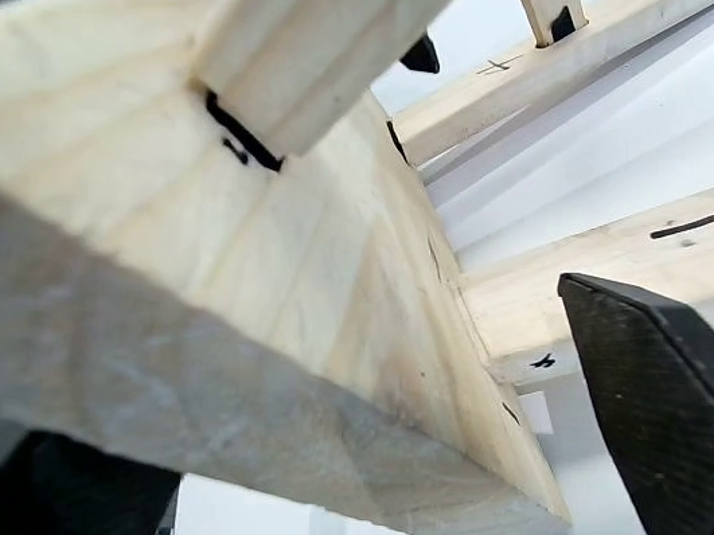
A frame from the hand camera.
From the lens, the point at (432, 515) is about 0.093 metres away.
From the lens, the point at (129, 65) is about 0.050 metres away.
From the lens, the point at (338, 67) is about 0.061 metres away.
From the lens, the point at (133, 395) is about 0.066 metres away.
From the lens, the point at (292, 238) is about 0.061 metres away.
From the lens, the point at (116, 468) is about 0.056 metres away.
